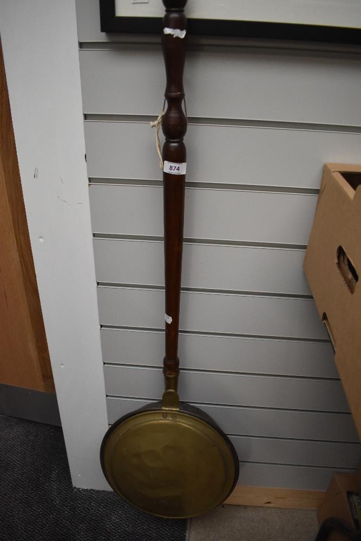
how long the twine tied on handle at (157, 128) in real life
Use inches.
Roughly 4.8 in
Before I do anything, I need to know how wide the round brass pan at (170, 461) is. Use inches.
Roughly 11.9 in
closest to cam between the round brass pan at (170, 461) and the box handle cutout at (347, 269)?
The box handle cutout
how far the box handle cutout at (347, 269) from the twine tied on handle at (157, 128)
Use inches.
Roughly 15.4 in
